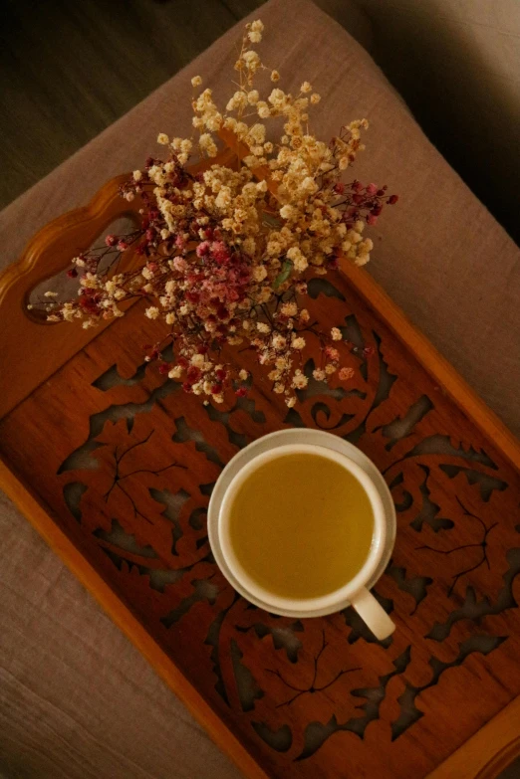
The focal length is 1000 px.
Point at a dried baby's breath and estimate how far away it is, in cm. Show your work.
Pixel: (238, 238)
Edges: (172, 378), (310, 86)
Size in the image = √((310 - 172)² + (378 - 86)²) = 323 px
True size ≈ 18.4 cm
Distance from the camera = focal length · true size / size in the image = 1000 · 18.4 / 323 = 57.0 cm
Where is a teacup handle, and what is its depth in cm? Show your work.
Pixel: (373, 614)
Edges: (357, 592), (389, 635)
Size in the image = √((389 - 357)² + (635 - 592)²) = 54 px
True size ≈ 3.2 cm
Distance from the camera = focal length · true size / size in the image = 1000 · 3.2 / 54 = 59.3 cm
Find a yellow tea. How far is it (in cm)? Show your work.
Pixel: (301, 525)
Edges: (290, 455), (313, 597)
Size in the image = √((313 - 290)² + (597 - 455)²) = 144 px
True size ≈ 9.2 cm
Distance from the camera = focal length · true size / size in the image = 1000 · 9.2 / 144 = 63.9 cm
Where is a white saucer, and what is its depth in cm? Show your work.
Pixel: (275, 444)
Edges: (209, 535), (379, 472)
Size in the image = √((379 - 209)² + (535 - 472)²) = 181 px
True size ≈ 11.8 cm
Distance from the camera = focal length · true size / size in the image = 1000 · 11.8 / 181 = 65.2 cm
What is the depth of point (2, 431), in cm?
66.6
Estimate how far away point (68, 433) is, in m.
0.668
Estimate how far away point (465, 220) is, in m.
0.781
